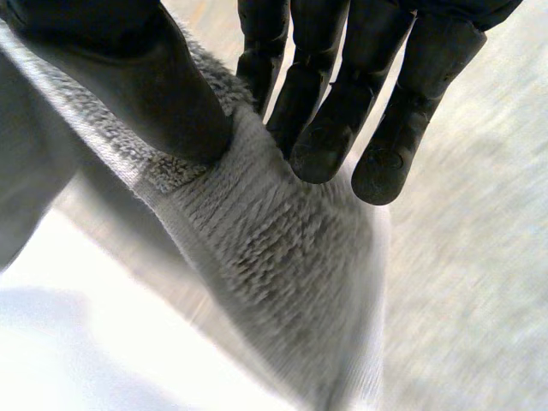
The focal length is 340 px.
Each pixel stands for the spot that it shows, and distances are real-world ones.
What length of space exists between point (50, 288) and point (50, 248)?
0.127 metres

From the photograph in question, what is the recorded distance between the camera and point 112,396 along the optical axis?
0.446 m

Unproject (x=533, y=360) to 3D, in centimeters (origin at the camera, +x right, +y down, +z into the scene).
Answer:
(38.7, 23.3, 49.2)

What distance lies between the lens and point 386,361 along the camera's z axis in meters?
0.556

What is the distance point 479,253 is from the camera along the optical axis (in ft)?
1.728

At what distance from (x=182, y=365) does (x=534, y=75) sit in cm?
73.4

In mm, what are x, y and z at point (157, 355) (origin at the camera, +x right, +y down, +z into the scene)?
(-186, 250, 549)

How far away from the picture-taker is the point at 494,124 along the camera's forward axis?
0.537 m

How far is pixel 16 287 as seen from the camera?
1.724 feet

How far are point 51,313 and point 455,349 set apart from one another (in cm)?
63.2

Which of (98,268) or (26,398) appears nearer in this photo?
(26,398)

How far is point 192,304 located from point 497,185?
0.588m

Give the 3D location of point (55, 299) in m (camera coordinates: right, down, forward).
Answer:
(-0.352, 0.158, 0.545)

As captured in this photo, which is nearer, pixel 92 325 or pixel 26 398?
pixel 26 398

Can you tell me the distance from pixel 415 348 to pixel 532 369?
6.22 inches

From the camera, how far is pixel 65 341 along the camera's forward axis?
485mm

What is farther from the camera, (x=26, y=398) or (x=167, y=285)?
(x=167, y=285)

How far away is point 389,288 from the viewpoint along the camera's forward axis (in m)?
0.565

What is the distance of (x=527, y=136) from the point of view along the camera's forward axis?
521 millimetres

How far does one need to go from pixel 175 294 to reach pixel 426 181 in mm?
528

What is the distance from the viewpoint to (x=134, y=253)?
2.432ft
